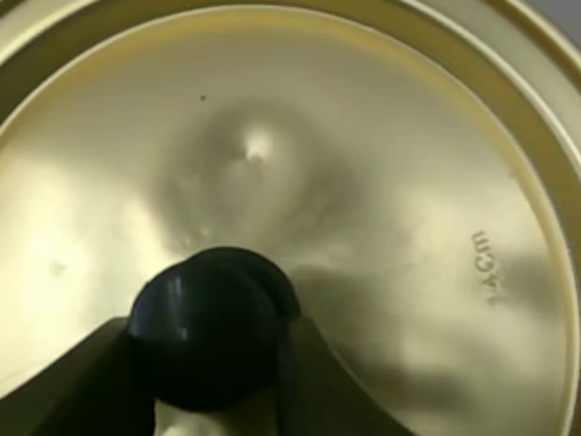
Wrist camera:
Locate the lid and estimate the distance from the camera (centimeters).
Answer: <448, 175>, 14.8 centimetres
